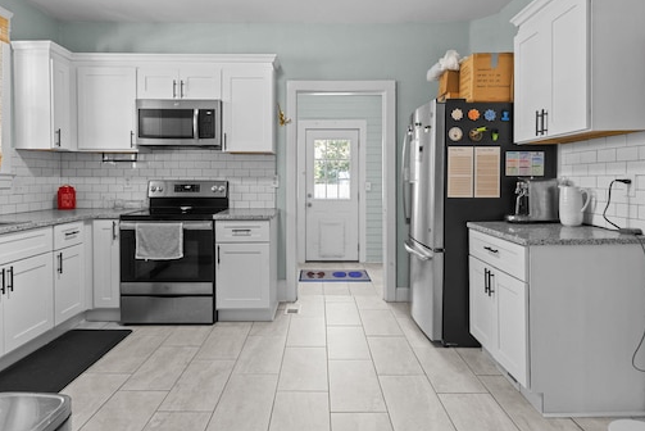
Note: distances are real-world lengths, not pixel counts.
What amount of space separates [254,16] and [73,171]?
7.16 feet

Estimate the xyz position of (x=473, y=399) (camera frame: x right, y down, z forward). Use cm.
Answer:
(80, 97, 254)

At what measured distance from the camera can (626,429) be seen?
2.19 m

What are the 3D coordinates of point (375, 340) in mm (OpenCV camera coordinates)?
(380, 899, 3465)

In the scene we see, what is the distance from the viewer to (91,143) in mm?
4039

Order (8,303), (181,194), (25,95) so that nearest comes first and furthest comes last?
(8,303) → (25,95) → (181,194)

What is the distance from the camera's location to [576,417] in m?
2.34

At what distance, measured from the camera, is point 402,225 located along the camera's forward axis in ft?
14.7

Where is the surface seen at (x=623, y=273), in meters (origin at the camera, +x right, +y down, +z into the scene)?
(1.47, 0.28, 2.32)

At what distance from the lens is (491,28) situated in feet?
13.7

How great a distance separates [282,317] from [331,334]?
58 centimetres

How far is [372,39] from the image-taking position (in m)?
4.37

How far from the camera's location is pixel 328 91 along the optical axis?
4381mm

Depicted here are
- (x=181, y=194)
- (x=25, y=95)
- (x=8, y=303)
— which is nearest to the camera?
(x=8, y=303)

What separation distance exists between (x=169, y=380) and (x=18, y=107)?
8.18 ft

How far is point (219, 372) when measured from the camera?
9.51ft

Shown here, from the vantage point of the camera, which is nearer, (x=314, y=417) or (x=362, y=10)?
(x=314, y=417)

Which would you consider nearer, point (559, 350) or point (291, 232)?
point (559, 350)

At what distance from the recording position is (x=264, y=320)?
390cm

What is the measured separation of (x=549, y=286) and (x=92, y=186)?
3870 mm

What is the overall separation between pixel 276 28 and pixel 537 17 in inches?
95.2

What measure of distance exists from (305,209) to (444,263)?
361cm

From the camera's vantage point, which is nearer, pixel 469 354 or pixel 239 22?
pixel 469 354
